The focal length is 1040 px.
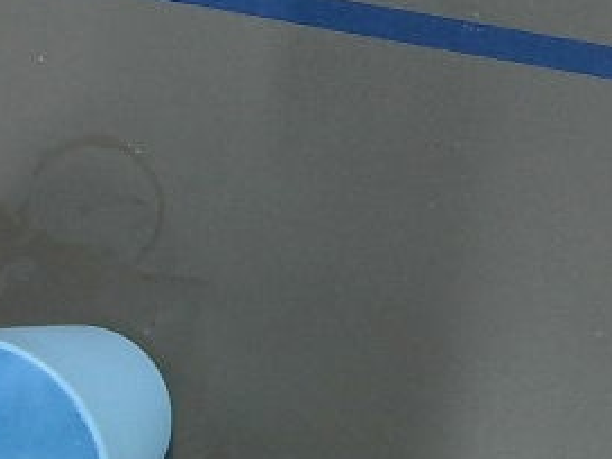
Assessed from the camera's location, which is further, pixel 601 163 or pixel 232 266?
pixel 232 266

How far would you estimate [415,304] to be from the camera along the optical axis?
32.1cm

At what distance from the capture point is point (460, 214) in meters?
0.317

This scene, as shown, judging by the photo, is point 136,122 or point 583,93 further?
point 136,122

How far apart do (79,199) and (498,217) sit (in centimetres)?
13.0

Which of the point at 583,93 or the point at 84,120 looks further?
the point at 84,120

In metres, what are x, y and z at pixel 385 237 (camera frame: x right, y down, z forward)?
(0.025, 0.002, 0.321)

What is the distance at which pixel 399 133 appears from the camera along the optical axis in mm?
318

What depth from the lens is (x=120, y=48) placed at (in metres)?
0.330

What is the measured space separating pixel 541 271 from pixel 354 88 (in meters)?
0.080

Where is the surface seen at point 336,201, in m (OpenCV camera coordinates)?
(0.009, -0.009, 0.323)

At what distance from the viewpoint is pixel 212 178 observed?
32.9 cm

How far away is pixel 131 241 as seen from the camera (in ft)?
1.096

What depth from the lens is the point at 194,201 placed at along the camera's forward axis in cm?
33.0

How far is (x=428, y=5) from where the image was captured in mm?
314

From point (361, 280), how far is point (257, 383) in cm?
4.5

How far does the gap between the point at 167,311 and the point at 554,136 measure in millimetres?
131

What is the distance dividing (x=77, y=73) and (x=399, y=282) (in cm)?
12.0

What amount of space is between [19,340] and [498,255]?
13.7cm

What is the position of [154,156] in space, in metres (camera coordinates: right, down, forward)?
(-0.047, -0.023, 0.331)

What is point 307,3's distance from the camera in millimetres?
320
